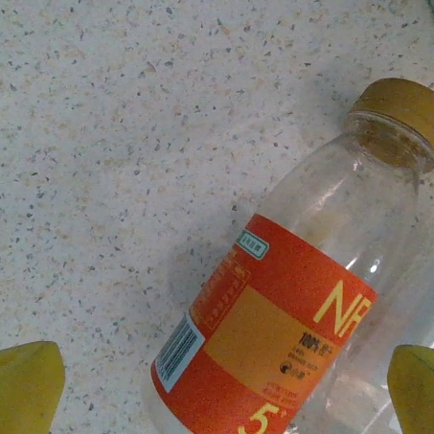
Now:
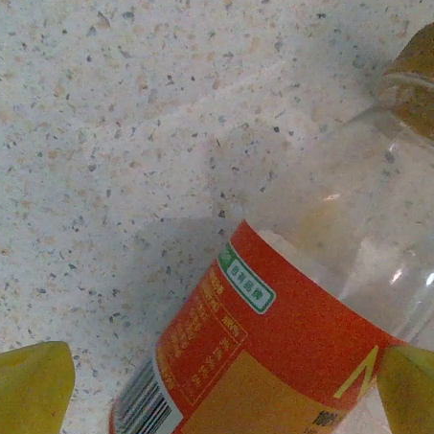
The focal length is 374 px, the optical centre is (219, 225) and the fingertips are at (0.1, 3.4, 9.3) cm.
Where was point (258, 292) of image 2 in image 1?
[258, 246]
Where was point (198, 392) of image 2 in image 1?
[216, 320]
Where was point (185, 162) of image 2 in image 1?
[207, 168]
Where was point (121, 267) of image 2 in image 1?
[155, 249]
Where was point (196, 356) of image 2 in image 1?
[216, 297]
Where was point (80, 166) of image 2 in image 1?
[128, 171]
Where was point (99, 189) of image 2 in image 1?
[141, 188]
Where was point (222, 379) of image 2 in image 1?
[233, 307]
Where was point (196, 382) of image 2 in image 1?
[215, 314]
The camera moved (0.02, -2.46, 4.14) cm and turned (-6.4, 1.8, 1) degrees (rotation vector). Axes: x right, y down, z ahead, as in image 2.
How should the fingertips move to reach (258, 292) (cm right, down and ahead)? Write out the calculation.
Same point in image 1: (258, 246)
Lens distortion: small
Corrected for the turn = (258, 246) rotated by (6.4, -1.8, -1) degrees = (246, 204)
Shift in y = 204 - 292 = -88 px
Pixels from centre = 204 - 225 = -21 px
Depth = (focal length × move down - pixels from centre × move ahead) / shift = (374 × (-2.46) - (-21) × 4.14) / (-88) = (-920.04 - (-86.94)) / (-88) = -833.1 / (-88) = 9.5 cm
Right of the camera = (x - centre x) × depth / focal length = (258 - 219) × 9.5 / 374 = 1.0 cm
Down from the camera = (y - centre y) × depth / focal length = (292 - 225) × 9.5 / 374 = 1.7 cm
Offset = (right, down, depth) - fingertips = (1.0, 1.7, 9.5) - (0.1, 3.4, 9.3) = (0.9, -1.7, 0.2) cm
Between the fingers? maybe
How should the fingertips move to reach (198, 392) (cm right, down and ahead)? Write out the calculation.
Same point in image 1: (216, 320)
Lens distortion: small
Corrected for the turn = (216, 320) rotated by (6.4, -1.8, -1) degrees = (206, 277)
Shift in y = 277 - 392 = -115 px
Pixels from centre = 277 - 225 = 52 px
Depth = (focal length × move down - pixels from centre × move ahead) / shift = (374 × (-2.46) - 52 × 4.14) / (-115) = (-920.04 - 215.28) / (-115) = -1135.32 / (-115) = 9.9 cm
Right of the camera = (x - centre x) × depth / focal length = (198 - 219) × 9.9 / 374 = -0.6 cm
Down from the camera = (y - centre y) × depth / focal length = (392 - 225) × 9.9 / 374 = 4.4 cm
Offset = (right, down, depth) - fingertips = (-0.6, 4.4, 9.9) - (0.1, 3.4, 9.3) = (-0.7, 1.0, 0.6) cm
Between the fingers? maybe
